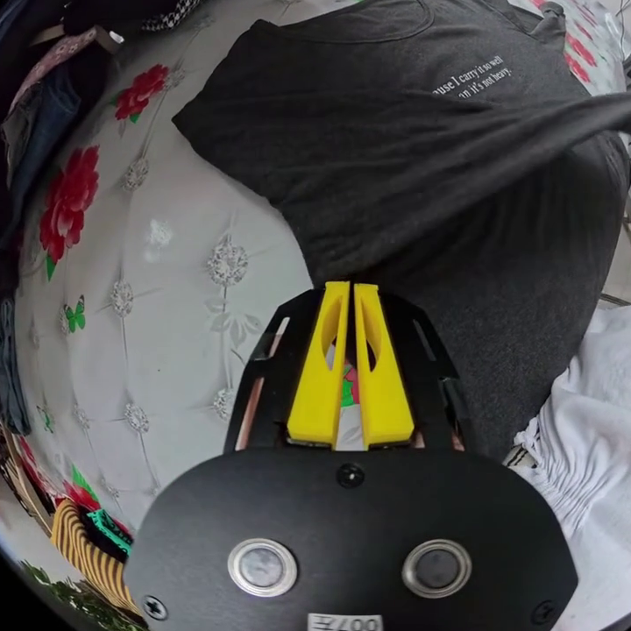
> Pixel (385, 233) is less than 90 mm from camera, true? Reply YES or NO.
NO.
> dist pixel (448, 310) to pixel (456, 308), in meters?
Approximately 0.009 m.
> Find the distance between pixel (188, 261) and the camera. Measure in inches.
Approximately 8.7 in.
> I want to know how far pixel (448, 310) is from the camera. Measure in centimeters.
Approximately 20.8 cm.
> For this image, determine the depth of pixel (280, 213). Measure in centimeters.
Approximately 21.0 cm.
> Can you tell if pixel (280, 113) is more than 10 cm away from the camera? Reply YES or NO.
YES.
